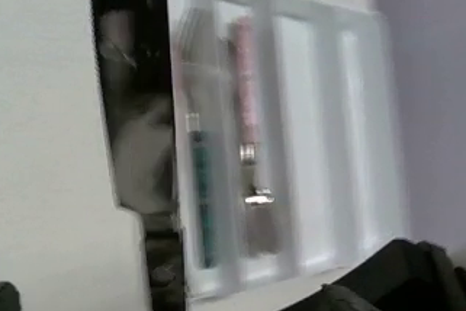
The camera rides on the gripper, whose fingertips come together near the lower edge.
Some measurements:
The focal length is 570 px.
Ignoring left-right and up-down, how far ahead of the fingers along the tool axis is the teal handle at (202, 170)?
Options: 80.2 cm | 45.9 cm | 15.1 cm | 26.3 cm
26.3 cm
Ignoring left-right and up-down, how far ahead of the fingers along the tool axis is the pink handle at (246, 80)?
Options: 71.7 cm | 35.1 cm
35.1 cm
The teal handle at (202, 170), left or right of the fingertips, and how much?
right 1.6 cm
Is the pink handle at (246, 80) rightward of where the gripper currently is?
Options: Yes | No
Yes
